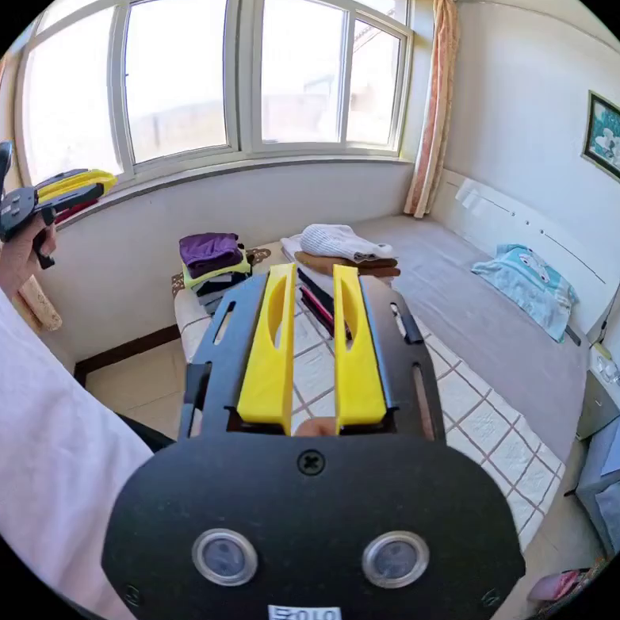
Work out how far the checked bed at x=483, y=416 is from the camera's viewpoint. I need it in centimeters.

72.6 centimeters.

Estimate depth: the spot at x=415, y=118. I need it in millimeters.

Depth: 1508 millimeters.

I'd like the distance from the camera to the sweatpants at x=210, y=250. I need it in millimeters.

983 millimeters or so.

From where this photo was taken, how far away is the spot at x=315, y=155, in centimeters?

The spot at x=315, y=155 sits about 141.8 centimeters away.

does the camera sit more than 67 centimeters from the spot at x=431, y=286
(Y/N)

Y.

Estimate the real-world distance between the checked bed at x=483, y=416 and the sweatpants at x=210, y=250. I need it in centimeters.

Estimated: 146.5 centimeters.

